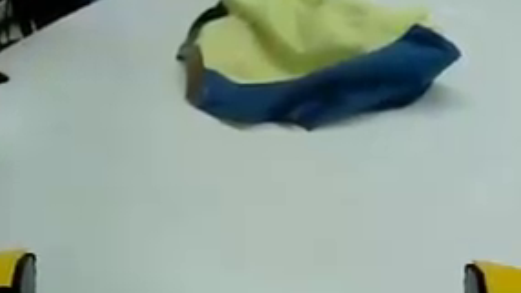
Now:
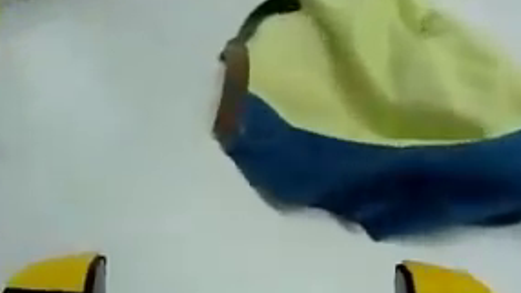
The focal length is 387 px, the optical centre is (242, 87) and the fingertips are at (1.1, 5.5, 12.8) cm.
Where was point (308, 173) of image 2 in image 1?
[254, 104]
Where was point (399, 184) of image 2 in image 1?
[315, 89]
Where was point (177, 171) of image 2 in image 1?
[166, 126]
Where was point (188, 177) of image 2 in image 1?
[170, 130]
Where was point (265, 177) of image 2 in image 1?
[226, 113]
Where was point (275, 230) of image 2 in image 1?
[238, 143]
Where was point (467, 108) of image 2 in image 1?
[351, 41]
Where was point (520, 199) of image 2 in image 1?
[395, 85]
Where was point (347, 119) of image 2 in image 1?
[273, 69]
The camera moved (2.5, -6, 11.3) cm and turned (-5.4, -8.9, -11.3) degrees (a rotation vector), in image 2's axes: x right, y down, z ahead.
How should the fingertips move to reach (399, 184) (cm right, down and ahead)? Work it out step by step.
Same point in image 1: (315, 89)
Lens distortion: too large to triangulate
Depth ≈ 18.5 cm
Right of the camera ≈ 8.2 cm
Down from the camera ≈ 5.1 cm
From the fingertips = (right, down, depth) − fingertips = (8.2, 5.1, 18.5) − (1.1, 5.5, 12.8) = (7.1, -0.4, 5.7) cm
Between the fingers? no
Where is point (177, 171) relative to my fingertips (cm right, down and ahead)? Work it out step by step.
Same point in image 1: (166, 126)
Lens distortion: small
With the camera's turn undone = (166, 126) rotated by (5.4, 8.9, 11.3) degrees = (224, 80)
Parallax in y = 80 − 171 = -91 px
Pixels from centre = 80 − 87 = -7 px
Depth = (focal length × move down − pixels from centre × move ahead) ÷ parallax = (387 × (-6) − (-7) × 11.3) ÷ (-91) = (-2322 − (-79.1)) ÷ (-91) = -2242.9 ÷ (-91) = 24.6 cm
Right of the camera ≈ -4.2 cm
Down from the camera ≈ 5.6 cm
From the fingertips = (right, down, depth) − fingertips = (-4.2, 5.6, 24.6) − (1.1, 5.5, 12.8) = (-5.3, 0.1, 11.8) cm
Between the fingers? no
